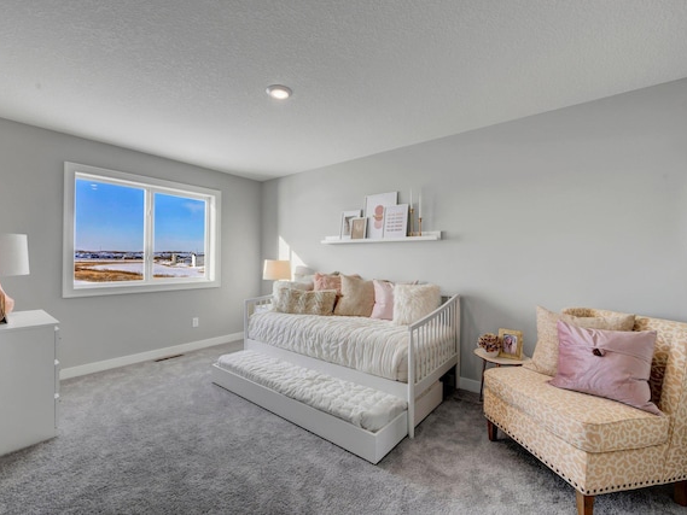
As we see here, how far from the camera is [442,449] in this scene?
208 centimetres

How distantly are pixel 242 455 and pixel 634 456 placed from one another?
2090 mm

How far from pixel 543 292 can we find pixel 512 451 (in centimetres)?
126

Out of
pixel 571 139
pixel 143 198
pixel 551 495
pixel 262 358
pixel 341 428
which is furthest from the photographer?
pixel 143 198

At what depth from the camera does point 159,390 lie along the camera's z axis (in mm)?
2953

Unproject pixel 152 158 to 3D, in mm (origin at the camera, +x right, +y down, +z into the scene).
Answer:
(-2268, -1178, 3821)

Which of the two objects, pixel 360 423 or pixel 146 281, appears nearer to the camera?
pixel 360 423

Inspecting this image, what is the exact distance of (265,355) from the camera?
3309 mm

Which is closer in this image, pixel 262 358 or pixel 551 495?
pixel 551 495

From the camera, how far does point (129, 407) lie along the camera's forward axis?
263cm

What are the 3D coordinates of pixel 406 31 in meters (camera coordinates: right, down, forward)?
(0.33, -1.20, 1.70)

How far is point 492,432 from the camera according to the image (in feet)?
7.06

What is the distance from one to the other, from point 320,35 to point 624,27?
158 centimetres

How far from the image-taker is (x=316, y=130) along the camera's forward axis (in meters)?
3.05

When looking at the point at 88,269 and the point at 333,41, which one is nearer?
the point at 333,41

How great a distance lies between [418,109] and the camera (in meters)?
2.59

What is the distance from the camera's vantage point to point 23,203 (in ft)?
9.65

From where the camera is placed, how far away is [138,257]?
3828mm

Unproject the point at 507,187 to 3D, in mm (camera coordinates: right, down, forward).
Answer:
(1454, -620, 2837)

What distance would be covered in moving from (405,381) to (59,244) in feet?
11.4

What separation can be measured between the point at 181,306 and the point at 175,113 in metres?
2.42

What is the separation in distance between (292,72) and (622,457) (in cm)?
276

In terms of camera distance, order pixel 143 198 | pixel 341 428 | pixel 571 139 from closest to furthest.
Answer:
pixel 341 428 < pixel 571 139 < pixel 143 198
